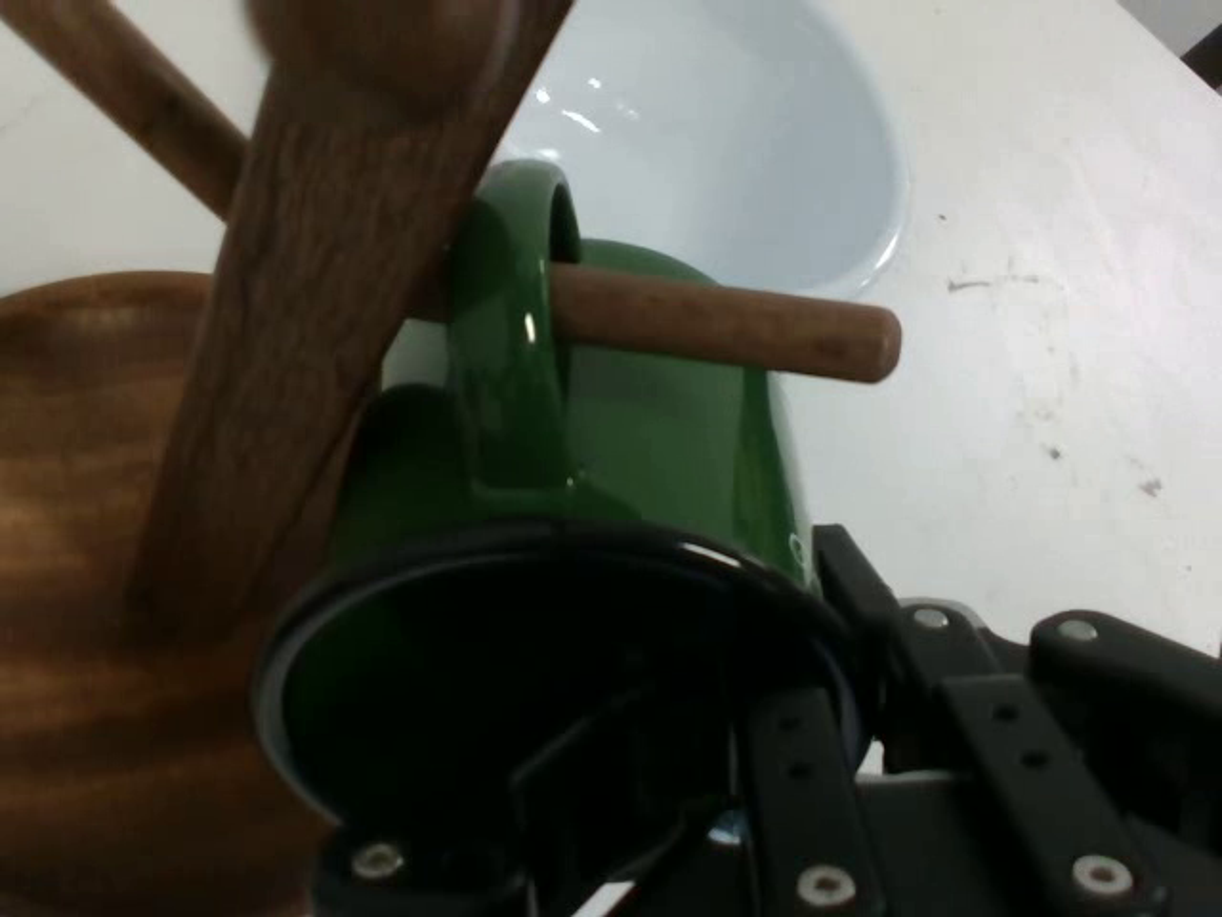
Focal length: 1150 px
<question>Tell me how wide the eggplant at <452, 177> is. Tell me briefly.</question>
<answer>I don't see the eggplant anywhere in the frame.</answer>
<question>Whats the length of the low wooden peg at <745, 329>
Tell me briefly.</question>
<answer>Maybe 4.8 cm.</answer>
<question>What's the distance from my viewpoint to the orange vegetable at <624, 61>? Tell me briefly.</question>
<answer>This photo doesn't show any orange vegetable.</answer>
